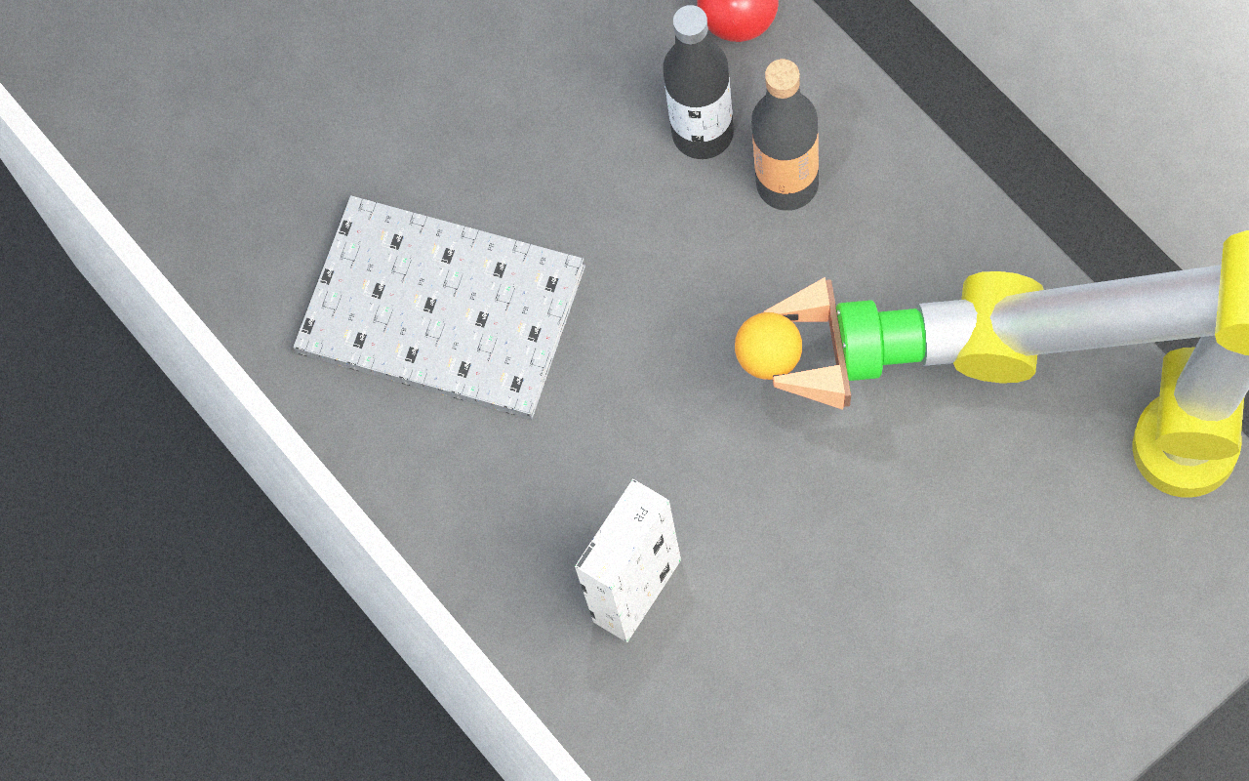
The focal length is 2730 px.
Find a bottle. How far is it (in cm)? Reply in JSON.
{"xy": [698, 88], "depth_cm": 249.1}
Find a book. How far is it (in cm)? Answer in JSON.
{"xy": [440, 307], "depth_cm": 257.8}
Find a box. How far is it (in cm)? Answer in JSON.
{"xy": [629, 560], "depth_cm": 230.9}
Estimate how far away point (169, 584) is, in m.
3.339
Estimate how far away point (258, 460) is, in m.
2.926
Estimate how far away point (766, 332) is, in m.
2.389
